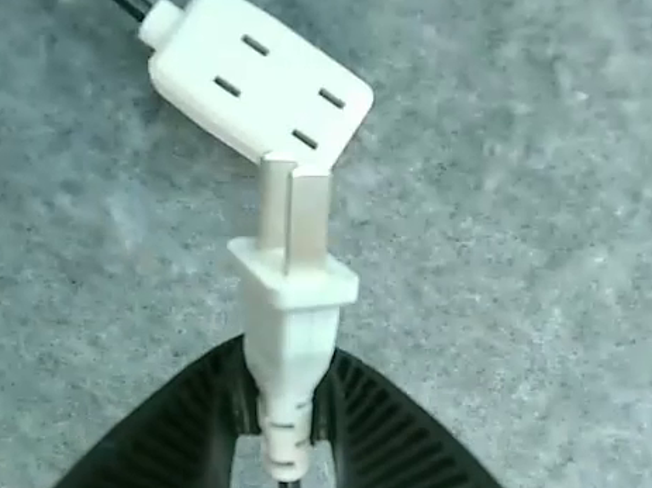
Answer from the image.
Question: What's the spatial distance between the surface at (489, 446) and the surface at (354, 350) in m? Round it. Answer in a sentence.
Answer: I get 0.05 m.

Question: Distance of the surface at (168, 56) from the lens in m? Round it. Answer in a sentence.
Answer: Its depth is about 0.15 m.

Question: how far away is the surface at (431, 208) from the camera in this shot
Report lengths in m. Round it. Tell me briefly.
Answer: Maybe 0.17 m.

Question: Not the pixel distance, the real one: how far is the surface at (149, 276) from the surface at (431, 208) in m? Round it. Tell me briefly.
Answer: approx 0.08 m

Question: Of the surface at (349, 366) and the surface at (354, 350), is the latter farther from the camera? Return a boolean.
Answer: true

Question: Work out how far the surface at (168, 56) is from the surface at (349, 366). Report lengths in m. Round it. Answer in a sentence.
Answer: That's roughly 0.08 m.

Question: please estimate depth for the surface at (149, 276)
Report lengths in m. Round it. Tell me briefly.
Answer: Depth: 0.17 m.

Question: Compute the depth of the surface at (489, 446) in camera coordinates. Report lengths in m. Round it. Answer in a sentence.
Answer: It's about 0.19 m away.

